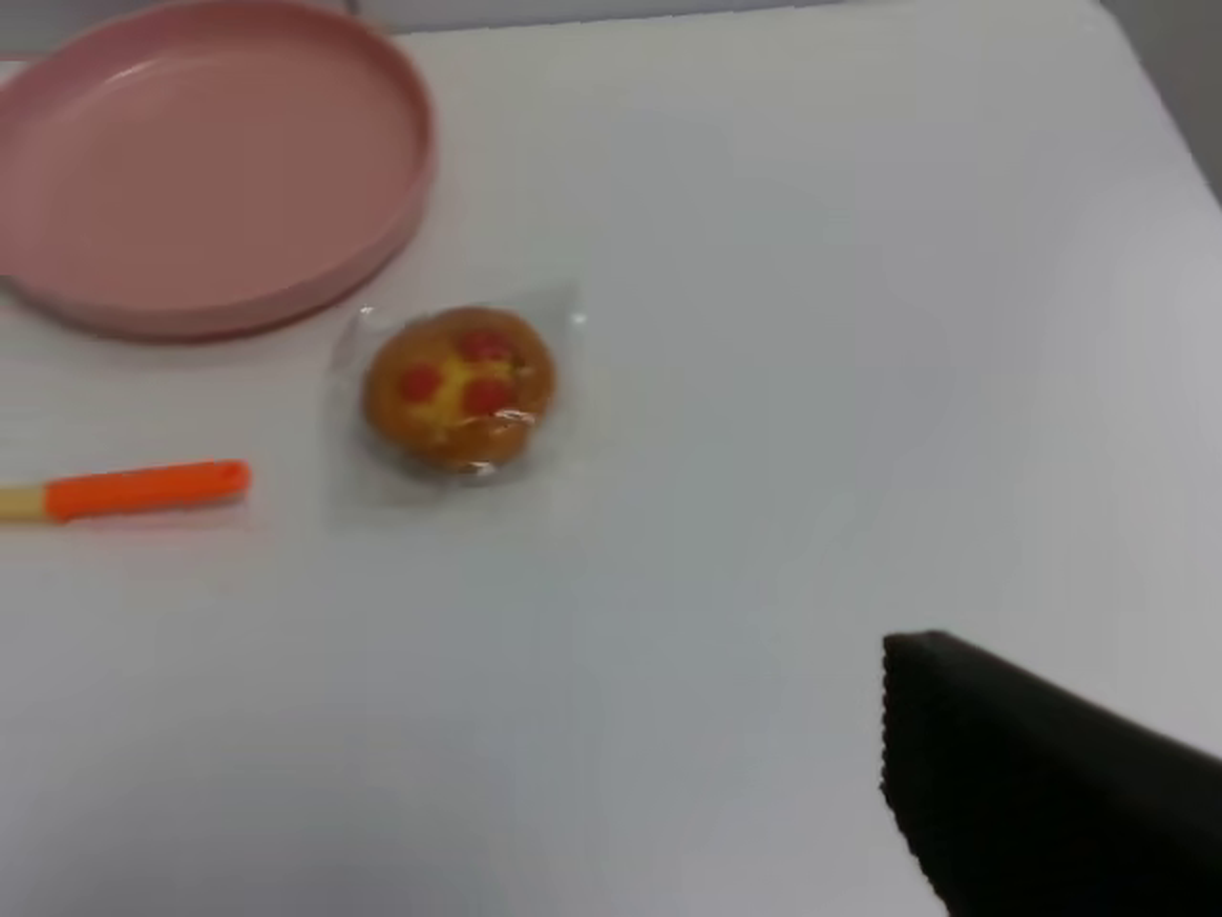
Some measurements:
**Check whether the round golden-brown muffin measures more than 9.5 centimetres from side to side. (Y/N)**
N

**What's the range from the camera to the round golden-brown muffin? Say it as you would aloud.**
forty-four centimetres

